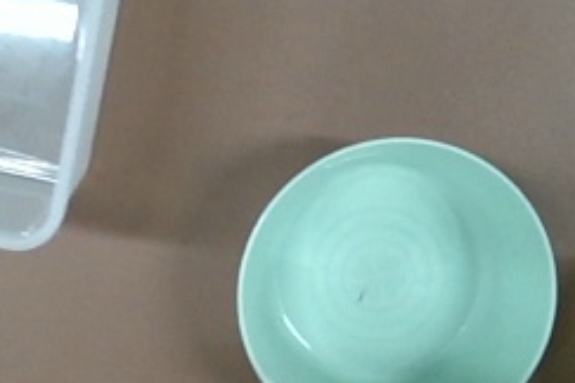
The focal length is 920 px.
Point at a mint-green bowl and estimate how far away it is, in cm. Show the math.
Pixel: (396, 287)
Edges: (240, 293), (554, 293)
Apparent size = 554 - 240 = 314 px
Actual size ≈ 12.0 cm
Distance from the camera = focal length · actual size / apparent size = 920 · 12.0 / 314 = 35.2 cm
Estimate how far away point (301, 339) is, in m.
0.382
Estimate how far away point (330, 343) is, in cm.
38.3
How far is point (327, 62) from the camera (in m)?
0.371
